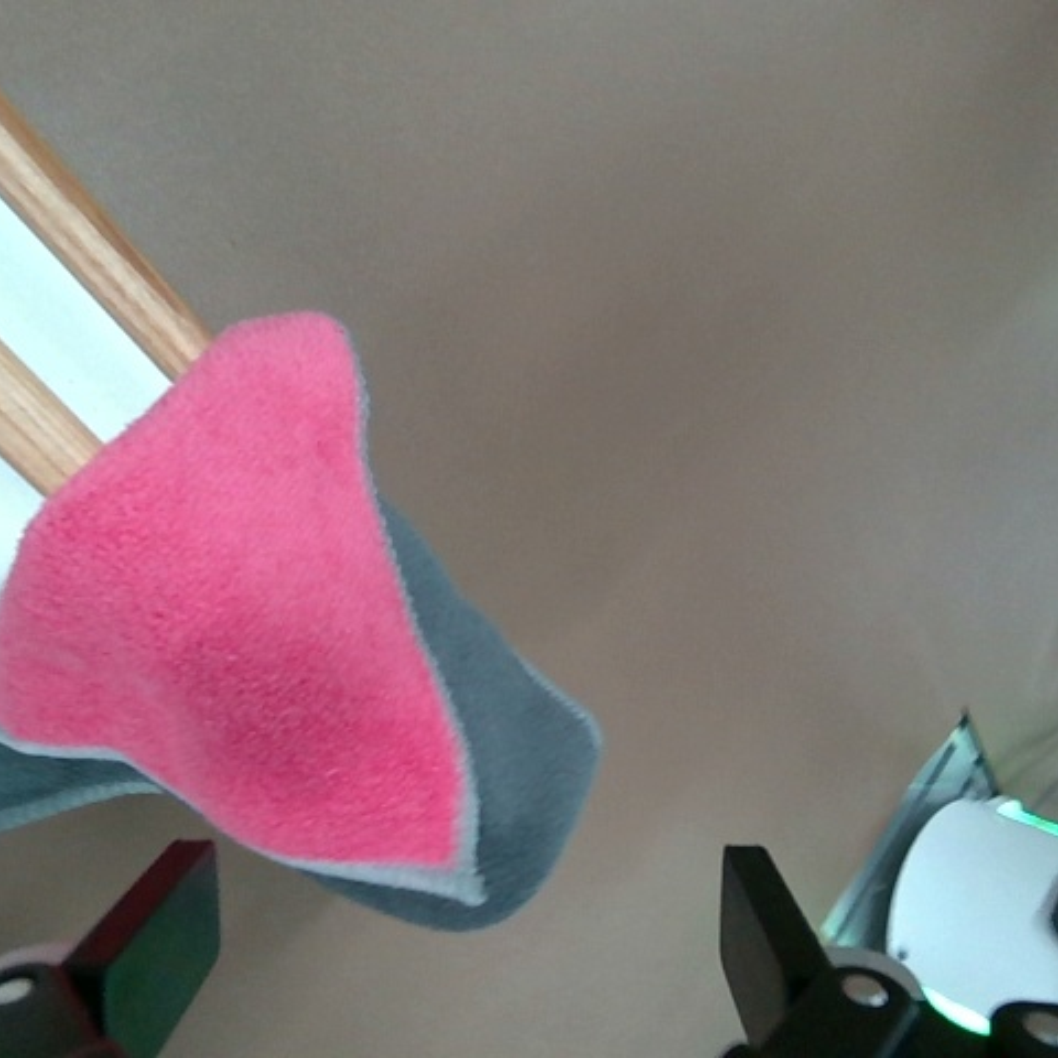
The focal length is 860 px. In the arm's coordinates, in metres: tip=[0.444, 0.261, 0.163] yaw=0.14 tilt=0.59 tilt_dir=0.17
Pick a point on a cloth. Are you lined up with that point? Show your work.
Cloth: at (234, 664)
Going straight down, the gripper lands at: (412, 818)
Error right in the image ≈ -0.036 m
Error up in the image ≈ 0.038 m
Image right, in the arm's axes = (cos(yaw), sin(yaw)) = (cos(0.14), sin(0.14)) = (0.990, 0.140)
Image up, in the arm's axes = (-sin(yaw), cos(yaw)) = (-0.140, 0.990)
Move = error right × image right + error up × image up = -0.036 × (0.990, 0.140) + 0.038 × (-0.140, 0.990) = (-0.041, 0.033) m
Target = tip + move = (0.444, 0.261) + (-0.041, 0.033) = (0.403, 0.294) m
Distance to move = √((-0.041)² + 0.033²) = 0.053 m
Lined up (within 0.02 m)? 0.053 ≥ 0.02, so no
